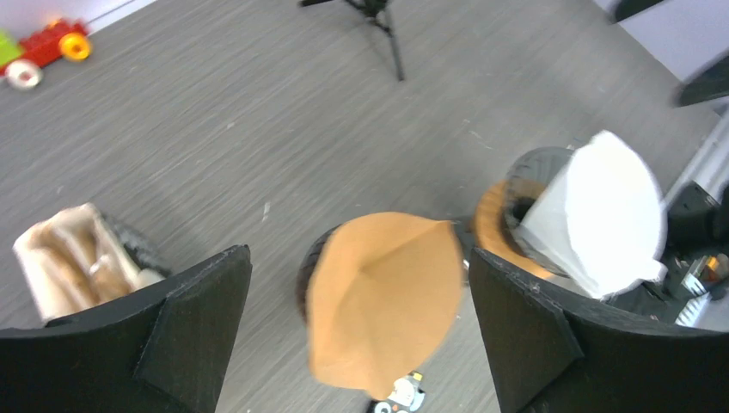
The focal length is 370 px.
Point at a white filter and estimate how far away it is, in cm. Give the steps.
Pixel: (593, 224)
Edge pixels: (556, 176), (664, 266)
Span in the image = sqrt((664 - 556)^2 + (266 - 176)^2) = 141 px
True span ≈ 9.8 cm
Depth = focal length * true span / span in the image = 370 * 9.8 / 141 = 25.7 cm
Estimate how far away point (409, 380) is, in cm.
41.5
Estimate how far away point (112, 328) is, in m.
0.069
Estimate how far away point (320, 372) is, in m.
0.211
